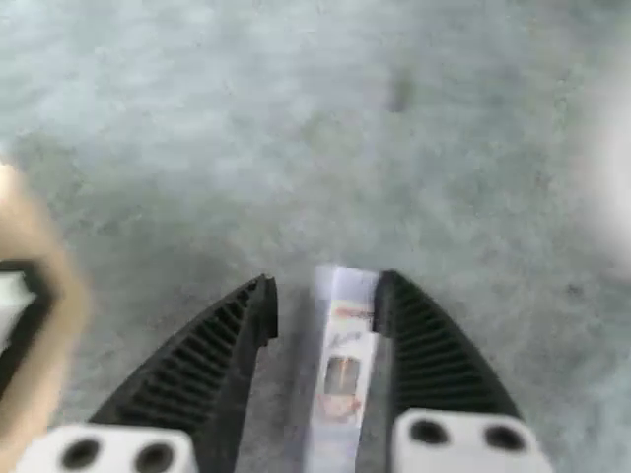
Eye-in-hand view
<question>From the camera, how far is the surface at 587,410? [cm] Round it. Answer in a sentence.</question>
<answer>That's 13 cm.</answer>
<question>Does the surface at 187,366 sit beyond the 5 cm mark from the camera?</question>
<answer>Yes</answer>
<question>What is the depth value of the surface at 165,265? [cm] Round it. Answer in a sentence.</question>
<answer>The surface at 165,265 sits about 13 cm away.</answer>
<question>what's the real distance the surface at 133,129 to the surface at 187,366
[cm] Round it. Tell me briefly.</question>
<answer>approx 7 cm</answer>
